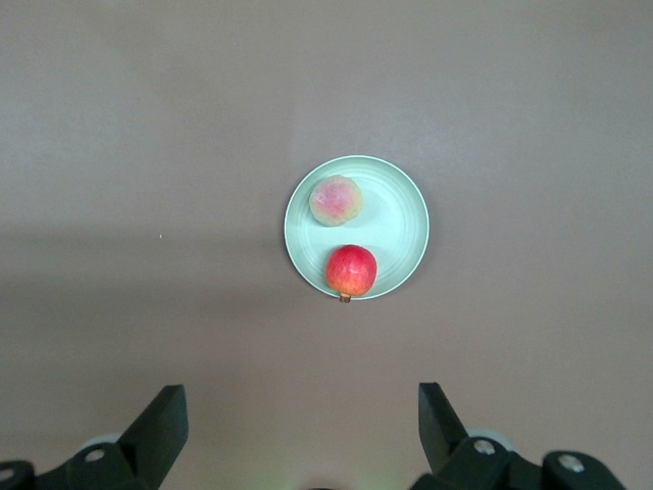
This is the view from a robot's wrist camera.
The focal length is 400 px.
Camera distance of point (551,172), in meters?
approximately 0.614 metres
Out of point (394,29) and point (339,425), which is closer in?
point (394,29)
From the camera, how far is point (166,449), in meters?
approximately 0.130 metres
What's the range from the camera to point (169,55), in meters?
approximately 0.596 metres
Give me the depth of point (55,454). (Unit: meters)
approximately 0.698 metres
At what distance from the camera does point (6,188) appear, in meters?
approximately 0.630 metres
